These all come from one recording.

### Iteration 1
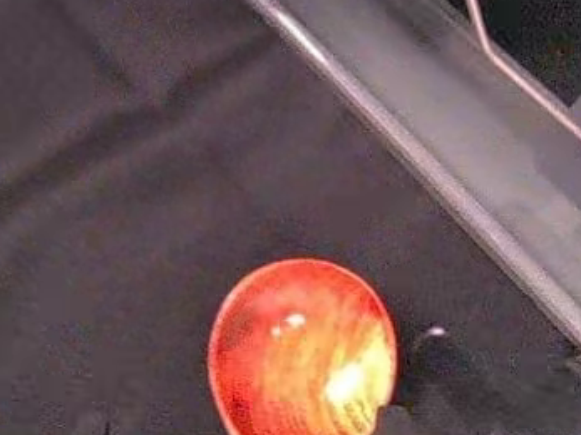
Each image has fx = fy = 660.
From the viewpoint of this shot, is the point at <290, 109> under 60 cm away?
Yes


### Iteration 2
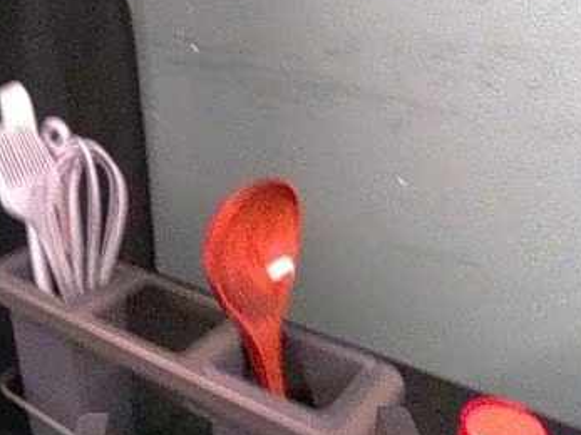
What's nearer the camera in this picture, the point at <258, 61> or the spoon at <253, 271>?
The spoon at <253, 271>, I think.

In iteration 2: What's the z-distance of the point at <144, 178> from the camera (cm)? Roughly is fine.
The depth is 104 cm.

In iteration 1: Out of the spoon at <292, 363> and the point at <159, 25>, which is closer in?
The spoon at <292, 363> is closer to the camera.

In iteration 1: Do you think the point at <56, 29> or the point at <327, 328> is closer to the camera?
That would be the point at <327, 328>.

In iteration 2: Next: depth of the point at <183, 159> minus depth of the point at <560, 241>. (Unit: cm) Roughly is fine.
23 cm farther.

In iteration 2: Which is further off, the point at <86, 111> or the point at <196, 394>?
The point at <86, 111> is further away.

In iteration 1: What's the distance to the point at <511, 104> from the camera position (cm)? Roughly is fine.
About 29 cm.

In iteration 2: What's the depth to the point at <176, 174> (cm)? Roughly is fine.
The point at <176, 174> sits about 103 cm away.

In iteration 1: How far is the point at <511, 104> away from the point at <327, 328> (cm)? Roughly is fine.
About 13 cm apart.

